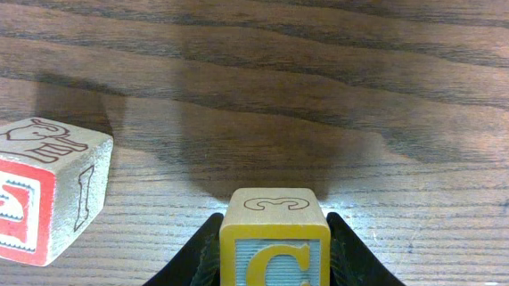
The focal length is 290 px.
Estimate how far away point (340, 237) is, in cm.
7.6
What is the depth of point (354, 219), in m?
0.109
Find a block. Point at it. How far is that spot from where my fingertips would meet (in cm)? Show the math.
Where the fingertips would meet: at (266, 231), depth ≈ 9.5 cm
Block: at (46, 156), depth ≈ 7.6 cm
Ahead = object depth - fingertip depth = 7.6 - 9.5 = -1.9 cm
Right of the fingertips ≈ -5.8 cm
Down from the fingertips ≈ -2.6 cm
Straight-line distance = sqrt(ahead^2 + right^2 + down^2) = sqrt((-1.9)^2 + (-5.8)^2 + (-2.6)^2) = 6.6 cm
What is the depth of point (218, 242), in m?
0.082
